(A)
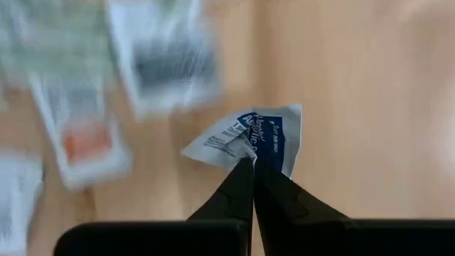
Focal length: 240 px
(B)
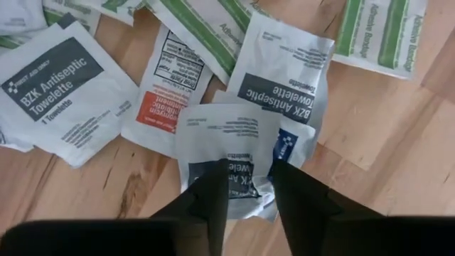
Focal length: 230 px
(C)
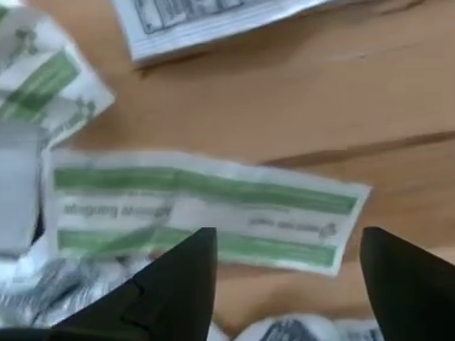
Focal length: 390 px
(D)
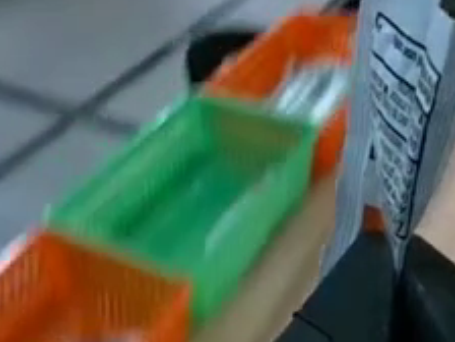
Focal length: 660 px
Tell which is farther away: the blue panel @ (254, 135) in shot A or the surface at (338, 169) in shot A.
The surface at (338, 169) in shot A

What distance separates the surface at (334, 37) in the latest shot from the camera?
57.0 centimetres

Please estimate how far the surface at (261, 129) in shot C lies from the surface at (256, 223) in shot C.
3.0 centimetres

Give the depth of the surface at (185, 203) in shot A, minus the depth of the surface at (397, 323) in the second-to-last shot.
4.8 centimetres

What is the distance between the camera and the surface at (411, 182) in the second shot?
11.6 centimetres

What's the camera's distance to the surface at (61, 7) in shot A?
11.6 centimetres

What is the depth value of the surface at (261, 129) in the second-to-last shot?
10.2 centimetres

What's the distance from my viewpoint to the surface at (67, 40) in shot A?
11.6 centimetres

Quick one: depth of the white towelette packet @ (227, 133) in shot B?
10.0 centimetres

